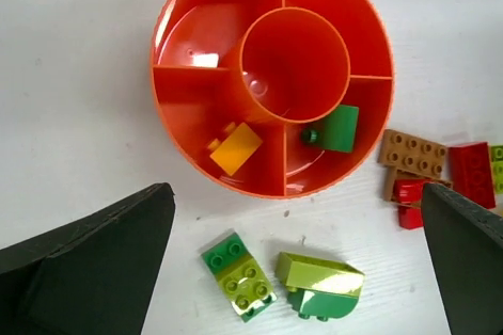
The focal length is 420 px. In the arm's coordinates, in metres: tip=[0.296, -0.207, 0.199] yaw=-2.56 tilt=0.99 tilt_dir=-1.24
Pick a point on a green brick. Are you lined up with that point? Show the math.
Green brick: pixel (230, 250)
Where the gripper would land, going straight down: (239, 183)
Offset right in the image ≈ 0.007 m (as if seen from straight overhead; perspective puts the point's pixel left of the landing spot)
Offset up in the image ≈ -0.053 m
Image right, in the arm's axes = (cos(yaw), sin(yaw)) = (cos(-2.56), sin(-2.56)) = (-0.836, -0.549)
Image up, in the arm's axes = (-sin(yaw), cos(yaw)) = (0.549, -0.836)
Move = offset right * image right + offset up * image up = 0.007 * (-0.836, -0.549) + (-0.053) * (0.549, -0.836) = (-0.035, 0.040) m
Goal = tip + move = (0.296, -0.207) + (-0.035, 0.040) = (0.261, -0.167) m
Distance to move = sqrt((-0.035)^2 + 0.040^2) = 0.053 m
Lined up (within 0.02 m)? 0.053 >= 0.02, so no
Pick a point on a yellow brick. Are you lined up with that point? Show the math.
Yellow brick: pixel (241, 143)
Where the gripper would land, going straight down: (239, 183)
Offset right in the image ≈ 0.006 m
Offset up in the image ≈ 0.025 m
Image right, in the arm's axes = (cos(yaw), sin(yaw)) = (cos(-2.56), sin(-2.56)) = (-0.836, -0.549)
Image up, in the arm's axes = (-sin(yaw), cos(yaw)) = (0.549, -0.836)
Move = offset right * image right + offset up * image up = 0.006 * (-0.836, -0.549) + 0.025 * (0.549, -0.836) = (0.009, -0.024) m
Goal = tip + move = (0.296, -0.207) + (0.009, -0.024) = (0.305, -0.231) m
Distance to move = sqrt(0.009^2 + (-0.024)^2) = 0.026 m
Lined up (within 0.02 m)? 0.026 >= 0.02, so no
